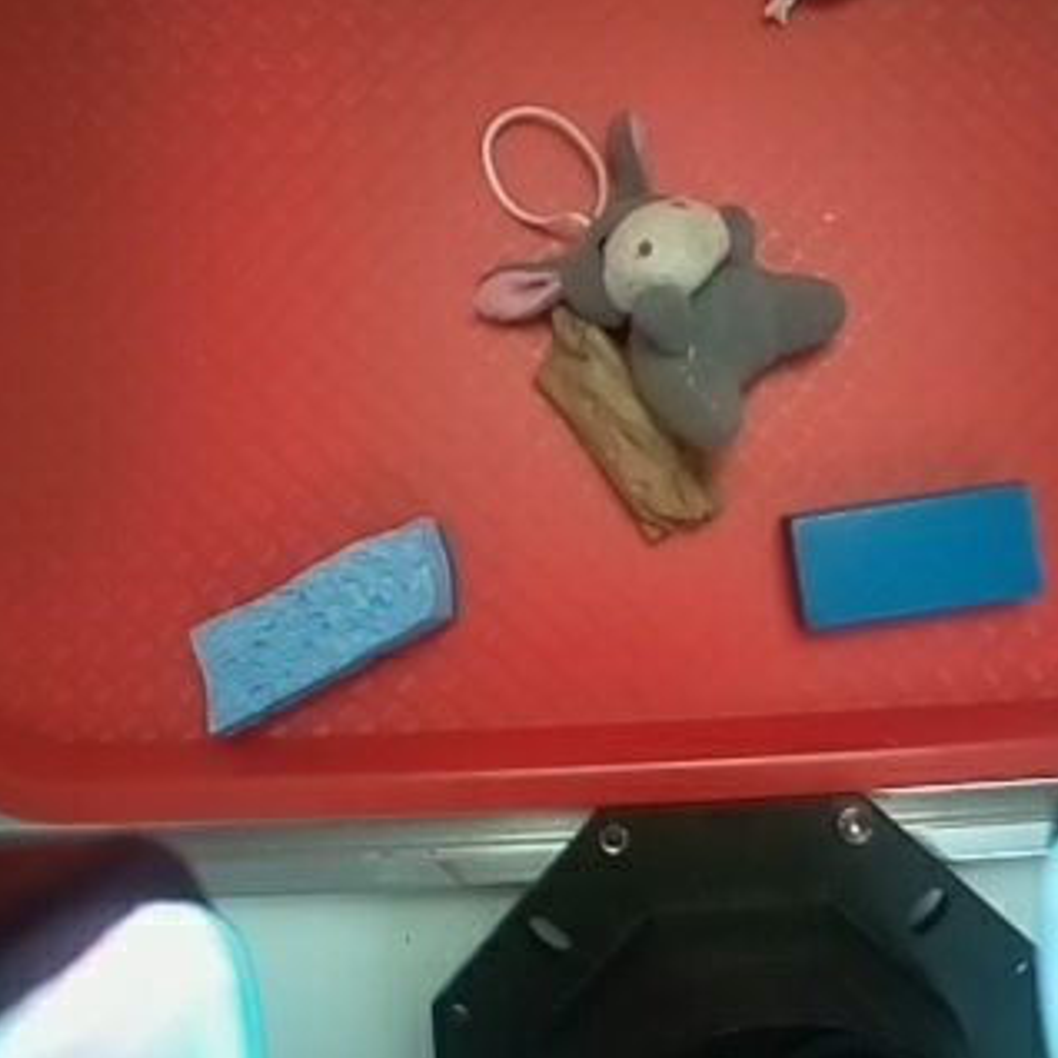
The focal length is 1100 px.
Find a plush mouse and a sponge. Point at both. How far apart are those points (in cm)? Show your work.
Plush mouse: at (683, 297), depth ~ 26.4 cm
Sponge: at (324, 630), depth ~ 26.9 cm
Offset across the image ~ 11.9 cm
Depth offset = 26.9 - 26.4 = 0.5 cm
Straight-line distance = sqrt(offset across the image**2 + depth offset**2) = sqrt(11.9**2 + 0.5**2) = 11.9 cm
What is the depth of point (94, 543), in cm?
28.7
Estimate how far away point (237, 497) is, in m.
0.29
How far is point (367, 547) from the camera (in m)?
0.27
